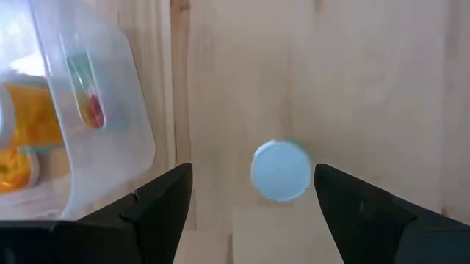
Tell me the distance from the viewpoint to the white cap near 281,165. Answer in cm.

Approximately 10.4 cm.

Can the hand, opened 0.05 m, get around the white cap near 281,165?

yes

